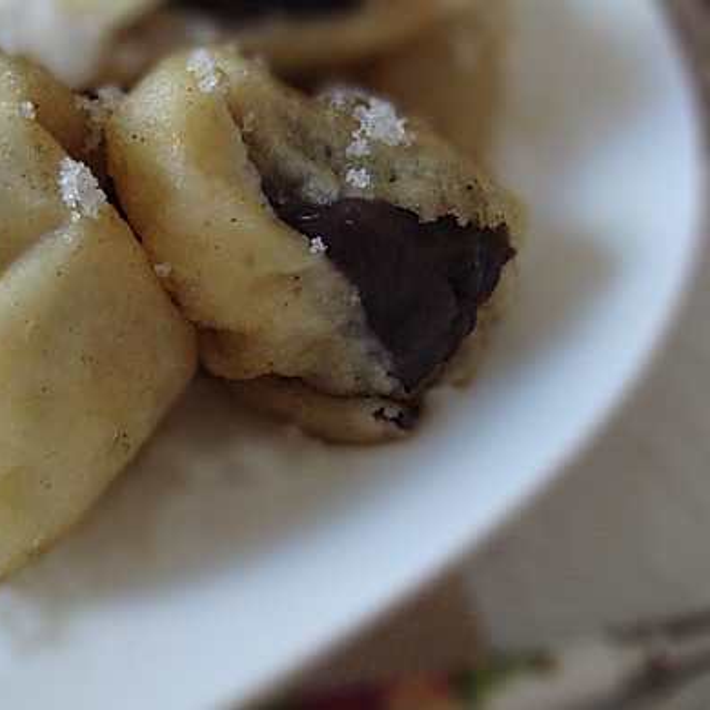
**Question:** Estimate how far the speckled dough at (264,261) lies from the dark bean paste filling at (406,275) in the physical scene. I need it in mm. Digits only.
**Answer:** 14

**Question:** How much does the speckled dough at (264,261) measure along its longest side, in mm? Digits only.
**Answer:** 42

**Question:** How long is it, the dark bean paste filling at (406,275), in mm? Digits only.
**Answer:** 24

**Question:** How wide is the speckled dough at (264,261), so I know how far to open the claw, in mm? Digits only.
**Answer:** 29

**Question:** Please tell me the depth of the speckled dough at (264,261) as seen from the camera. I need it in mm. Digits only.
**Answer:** 150

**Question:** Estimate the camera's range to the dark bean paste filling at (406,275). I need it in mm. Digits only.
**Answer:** 154

